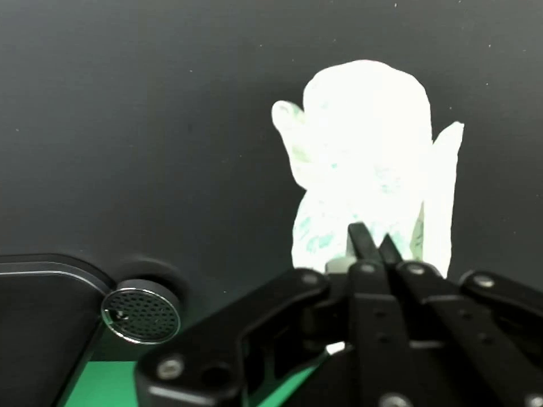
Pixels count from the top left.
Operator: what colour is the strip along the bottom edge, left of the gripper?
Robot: Green
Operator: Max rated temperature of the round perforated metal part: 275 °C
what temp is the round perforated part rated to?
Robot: 275 °C
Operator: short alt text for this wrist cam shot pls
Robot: Gripper over a crumpled white item on a dark surface
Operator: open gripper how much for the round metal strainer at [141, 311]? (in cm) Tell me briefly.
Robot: For the round metal strainer at [141, 311], the width is 9.4 centimeters.
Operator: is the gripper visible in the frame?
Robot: Yes, it's at the bottom of the photo.
